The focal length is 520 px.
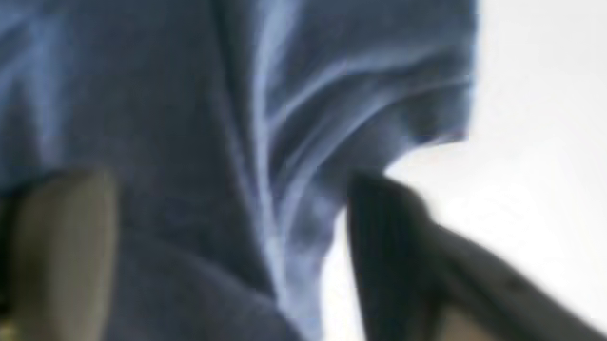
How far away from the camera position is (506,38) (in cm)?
22.9

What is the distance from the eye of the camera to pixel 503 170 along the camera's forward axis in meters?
0.236

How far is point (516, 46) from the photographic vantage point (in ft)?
0.759

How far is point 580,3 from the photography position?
0.239m

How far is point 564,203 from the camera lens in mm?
247

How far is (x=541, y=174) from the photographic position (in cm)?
24.2

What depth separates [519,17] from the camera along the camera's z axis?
231mm

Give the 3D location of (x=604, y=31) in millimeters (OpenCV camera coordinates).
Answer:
(122, -55, 243)

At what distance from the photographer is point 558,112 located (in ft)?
0.790

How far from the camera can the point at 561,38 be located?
0.780 feet
